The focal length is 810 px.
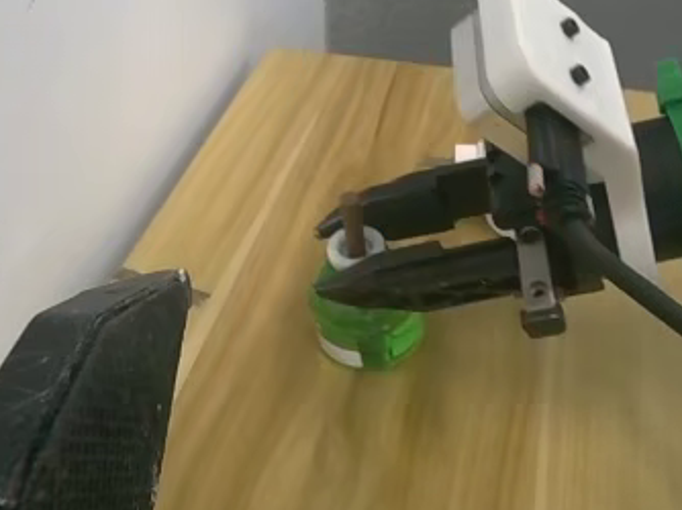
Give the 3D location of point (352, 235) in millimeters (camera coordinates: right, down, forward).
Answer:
(4, -8, 300)

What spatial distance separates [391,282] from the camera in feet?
0.919

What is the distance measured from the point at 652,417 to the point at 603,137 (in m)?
0.124

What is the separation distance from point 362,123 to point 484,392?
0.206 meters

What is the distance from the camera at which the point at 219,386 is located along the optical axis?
0.322 m

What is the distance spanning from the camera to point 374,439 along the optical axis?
0.980 ft

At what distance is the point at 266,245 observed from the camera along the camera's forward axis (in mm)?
385

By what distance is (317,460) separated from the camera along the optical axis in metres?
0.294

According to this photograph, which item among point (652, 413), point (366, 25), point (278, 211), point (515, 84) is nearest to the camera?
point (515, 84)

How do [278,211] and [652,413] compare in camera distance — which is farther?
[278,211]

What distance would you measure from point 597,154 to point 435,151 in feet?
0.686

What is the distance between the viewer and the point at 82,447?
72 mm

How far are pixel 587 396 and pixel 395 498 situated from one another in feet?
0.278

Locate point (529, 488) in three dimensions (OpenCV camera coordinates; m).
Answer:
(0.065, 0.081, 0.279)

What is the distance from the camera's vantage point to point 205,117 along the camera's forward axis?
519 millimetres

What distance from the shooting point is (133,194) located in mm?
446

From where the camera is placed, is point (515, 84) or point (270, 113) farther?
point (270, 113)

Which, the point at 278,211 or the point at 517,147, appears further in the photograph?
the point at 278,211

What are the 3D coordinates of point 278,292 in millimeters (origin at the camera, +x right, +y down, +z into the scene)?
(-27, 16, 359)

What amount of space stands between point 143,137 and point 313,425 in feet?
0.720

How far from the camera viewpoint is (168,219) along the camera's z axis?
0.407m

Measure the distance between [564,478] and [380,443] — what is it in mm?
66

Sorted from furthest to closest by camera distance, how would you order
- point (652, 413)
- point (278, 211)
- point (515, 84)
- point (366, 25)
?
point (366, 25) → point (278, 211) → point (652, 413) → point (515, 84)
